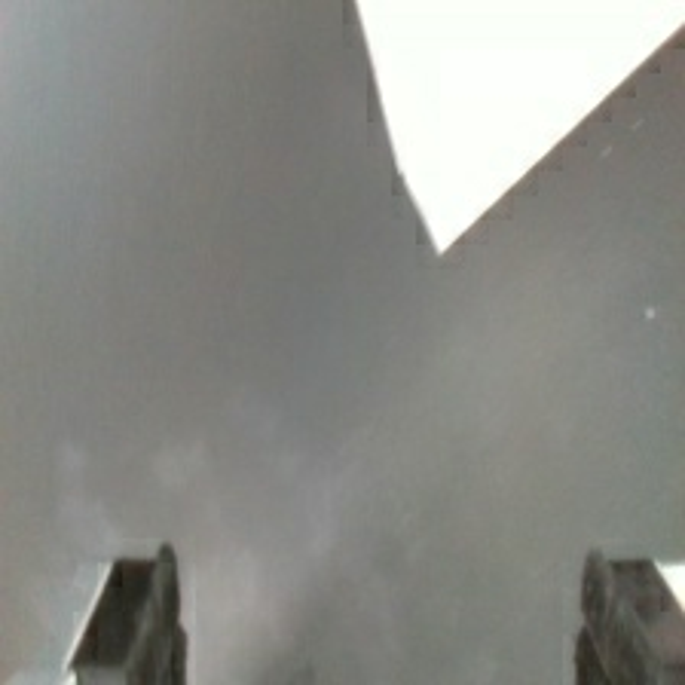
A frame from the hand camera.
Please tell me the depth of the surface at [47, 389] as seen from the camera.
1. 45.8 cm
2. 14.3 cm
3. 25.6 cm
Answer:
2
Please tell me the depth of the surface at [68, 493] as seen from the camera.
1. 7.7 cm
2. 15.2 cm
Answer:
2
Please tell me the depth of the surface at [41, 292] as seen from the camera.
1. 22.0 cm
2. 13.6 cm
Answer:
2
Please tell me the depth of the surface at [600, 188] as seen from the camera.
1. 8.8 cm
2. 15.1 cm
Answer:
2
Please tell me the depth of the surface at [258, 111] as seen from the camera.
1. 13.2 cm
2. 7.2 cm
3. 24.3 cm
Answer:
1
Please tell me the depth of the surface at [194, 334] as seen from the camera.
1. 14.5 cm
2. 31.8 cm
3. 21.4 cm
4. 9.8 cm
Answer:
1
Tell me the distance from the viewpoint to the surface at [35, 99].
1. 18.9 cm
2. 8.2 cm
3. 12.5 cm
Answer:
3
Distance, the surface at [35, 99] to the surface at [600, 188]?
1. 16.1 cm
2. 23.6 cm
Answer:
1
